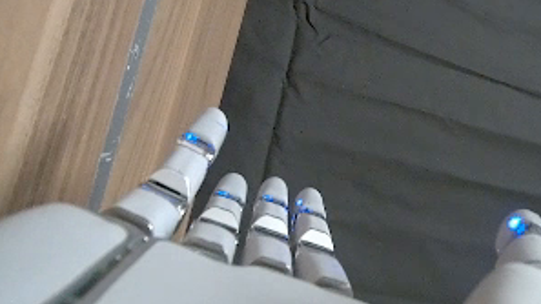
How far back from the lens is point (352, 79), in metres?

0.640

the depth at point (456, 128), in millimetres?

643

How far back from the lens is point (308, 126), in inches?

24.9

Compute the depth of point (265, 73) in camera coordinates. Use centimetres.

62.7

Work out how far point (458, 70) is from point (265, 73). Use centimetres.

32.7

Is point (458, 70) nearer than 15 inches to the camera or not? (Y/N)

N

